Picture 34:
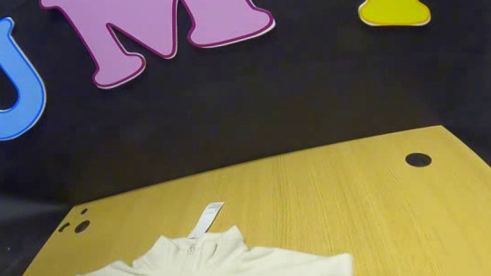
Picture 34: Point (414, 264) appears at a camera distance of 0.32 m.
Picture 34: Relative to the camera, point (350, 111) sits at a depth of 0.64 m.
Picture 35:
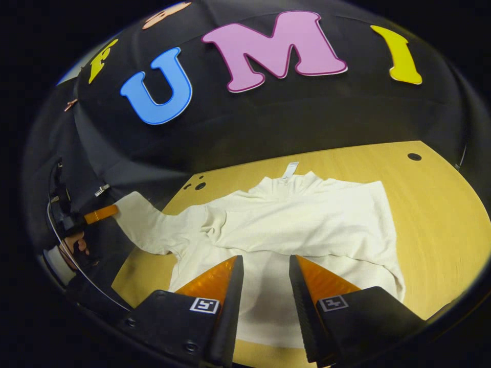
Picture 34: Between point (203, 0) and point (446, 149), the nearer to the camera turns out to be point (203, 0).
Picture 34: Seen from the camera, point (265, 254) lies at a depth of 0.40 m.
